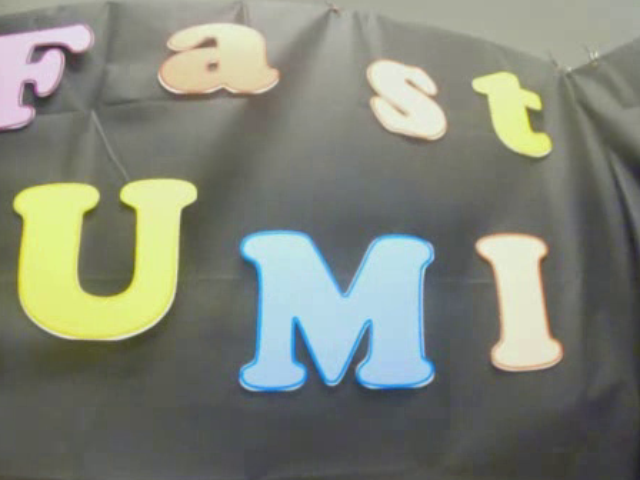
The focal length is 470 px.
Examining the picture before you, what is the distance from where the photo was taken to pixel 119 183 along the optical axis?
2.615ft

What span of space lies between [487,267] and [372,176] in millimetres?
318

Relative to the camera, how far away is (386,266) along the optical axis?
870 millimetres

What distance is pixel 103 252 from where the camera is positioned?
75.2cm

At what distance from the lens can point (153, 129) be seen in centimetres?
84.5

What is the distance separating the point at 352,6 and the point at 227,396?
3.626 feet

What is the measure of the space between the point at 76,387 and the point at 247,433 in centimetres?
31.7

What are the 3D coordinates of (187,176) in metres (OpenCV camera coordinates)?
(-0.240, -0.142, 0.832)

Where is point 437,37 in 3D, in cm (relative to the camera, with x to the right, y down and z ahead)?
(34.3, -61.5, 108.0)

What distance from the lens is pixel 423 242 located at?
90.9cm

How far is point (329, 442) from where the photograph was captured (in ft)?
2.43

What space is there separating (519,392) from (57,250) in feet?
3.13

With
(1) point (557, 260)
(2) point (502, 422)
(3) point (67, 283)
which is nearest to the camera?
(3) point (67, 283)

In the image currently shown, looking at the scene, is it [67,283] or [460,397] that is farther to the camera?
[460,397]

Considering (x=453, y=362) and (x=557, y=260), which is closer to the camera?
(x=453, y=362)

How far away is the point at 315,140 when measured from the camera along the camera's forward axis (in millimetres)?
915

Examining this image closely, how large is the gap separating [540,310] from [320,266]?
19.77 inches

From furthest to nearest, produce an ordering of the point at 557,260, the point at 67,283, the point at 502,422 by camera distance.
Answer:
the point at 557,260 → the point at 502,422 → the point at 67,283

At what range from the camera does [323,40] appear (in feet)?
3.27

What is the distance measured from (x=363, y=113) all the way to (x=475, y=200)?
1.028 feet

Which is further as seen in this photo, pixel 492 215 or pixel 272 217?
pixel 492 215

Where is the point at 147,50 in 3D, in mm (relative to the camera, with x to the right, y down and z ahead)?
(-338, -499, 894)

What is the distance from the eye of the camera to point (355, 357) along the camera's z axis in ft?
2.66
